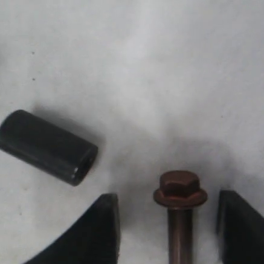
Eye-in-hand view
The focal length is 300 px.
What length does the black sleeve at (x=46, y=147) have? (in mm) 36 millimetres
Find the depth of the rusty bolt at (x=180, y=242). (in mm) 116 millimetres
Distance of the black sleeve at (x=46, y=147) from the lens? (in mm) 111 millimetres
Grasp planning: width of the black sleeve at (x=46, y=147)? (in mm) 17 millimetres
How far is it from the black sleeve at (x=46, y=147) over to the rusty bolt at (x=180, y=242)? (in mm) 62 millimetres
